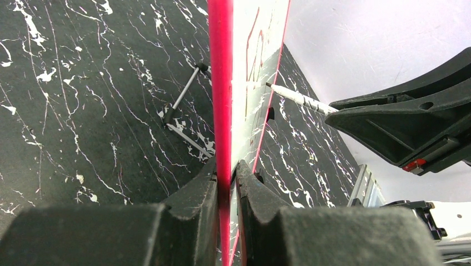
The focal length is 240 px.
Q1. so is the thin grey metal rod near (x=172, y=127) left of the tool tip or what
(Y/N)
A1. Y

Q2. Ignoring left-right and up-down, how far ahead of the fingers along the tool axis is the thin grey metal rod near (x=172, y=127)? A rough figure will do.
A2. About 0.12 metres

